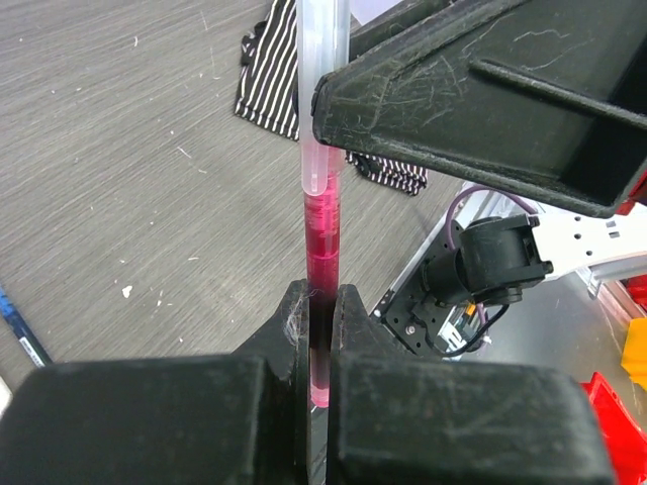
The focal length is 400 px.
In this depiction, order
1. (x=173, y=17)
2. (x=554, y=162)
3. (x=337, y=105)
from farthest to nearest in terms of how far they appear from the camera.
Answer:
(x=173, y=17) > (x=554, y=162) > (x=337, y=105)

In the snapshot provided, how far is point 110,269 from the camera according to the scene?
0.342m

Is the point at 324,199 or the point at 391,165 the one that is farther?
the point at 391,165

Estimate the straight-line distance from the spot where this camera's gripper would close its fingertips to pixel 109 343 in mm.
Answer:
256

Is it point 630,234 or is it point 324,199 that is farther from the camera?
point 630,234

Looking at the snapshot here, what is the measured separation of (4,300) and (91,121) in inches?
7.04

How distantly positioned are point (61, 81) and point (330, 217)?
396 mm

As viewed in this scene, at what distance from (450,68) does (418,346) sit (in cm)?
42.1

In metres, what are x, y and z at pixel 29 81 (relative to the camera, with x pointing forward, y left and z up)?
(0.359, 0.269, 0.150)

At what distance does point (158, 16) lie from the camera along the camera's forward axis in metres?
0.445

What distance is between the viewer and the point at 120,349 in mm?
327

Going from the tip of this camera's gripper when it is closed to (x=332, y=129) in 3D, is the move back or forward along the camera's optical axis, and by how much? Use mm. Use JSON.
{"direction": "back", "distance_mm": 68}

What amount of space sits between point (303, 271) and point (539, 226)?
0.241 m

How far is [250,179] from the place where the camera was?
435 millimetres

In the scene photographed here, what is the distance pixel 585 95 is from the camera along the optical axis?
93 mm

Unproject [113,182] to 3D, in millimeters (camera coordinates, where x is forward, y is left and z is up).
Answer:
(366, 196, 58)

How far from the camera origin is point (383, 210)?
512 mm

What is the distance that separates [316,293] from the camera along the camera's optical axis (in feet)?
0.391

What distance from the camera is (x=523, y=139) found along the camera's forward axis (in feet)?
0.310

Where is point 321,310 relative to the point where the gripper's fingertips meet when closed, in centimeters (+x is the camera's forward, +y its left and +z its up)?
(-2.7, -0.2, -0.3)

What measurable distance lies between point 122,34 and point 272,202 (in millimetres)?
238

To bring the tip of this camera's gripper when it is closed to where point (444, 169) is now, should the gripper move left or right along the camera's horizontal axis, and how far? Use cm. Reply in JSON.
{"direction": "right", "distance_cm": 3.0}

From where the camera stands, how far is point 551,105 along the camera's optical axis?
0.091 meters

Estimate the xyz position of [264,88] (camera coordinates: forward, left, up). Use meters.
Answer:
(0.473, 0.071, 0.187)

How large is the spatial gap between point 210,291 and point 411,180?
0.306m

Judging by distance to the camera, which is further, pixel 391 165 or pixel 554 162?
pixel 391 165

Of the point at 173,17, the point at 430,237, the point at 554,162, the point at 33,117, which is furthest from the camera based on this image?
the point at 430,237
